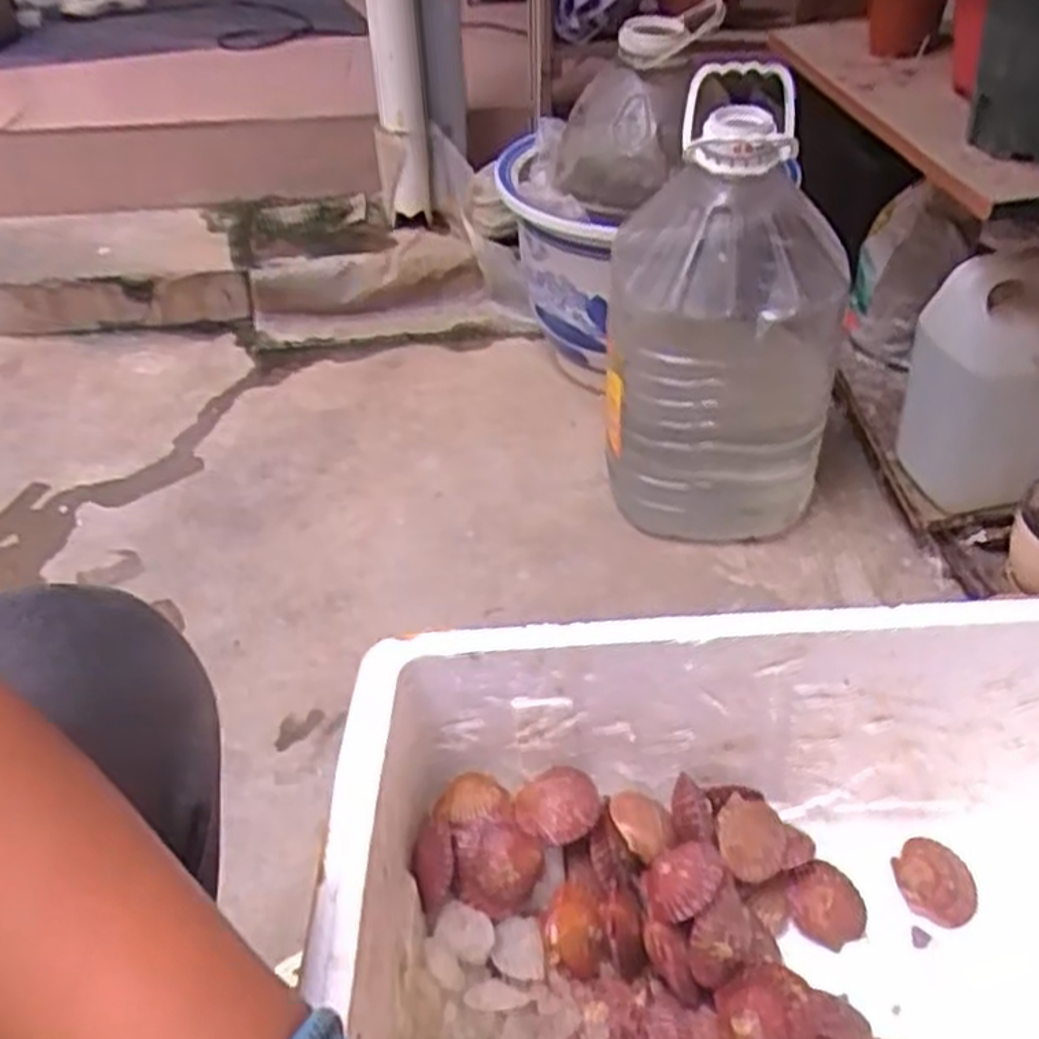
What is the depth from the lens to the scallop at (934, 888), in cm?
80.1
